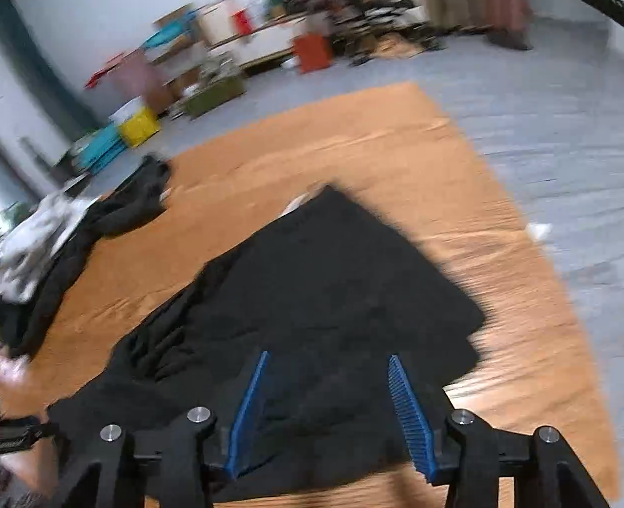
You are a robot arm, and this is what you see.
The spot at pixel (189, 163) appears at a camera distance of 0.563 m.
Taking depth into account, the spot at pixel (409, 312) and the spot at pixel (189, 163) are 0.511 m apart.
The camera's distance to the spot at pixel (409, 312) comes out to 0.248 m.
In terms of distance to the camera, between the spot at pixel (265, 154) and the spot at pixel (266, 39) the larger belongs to the spot at pixel (266, 39).
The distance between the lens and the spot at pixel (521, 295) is 0.228 m.
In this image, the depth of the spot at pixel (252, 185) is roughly 0.443 m.
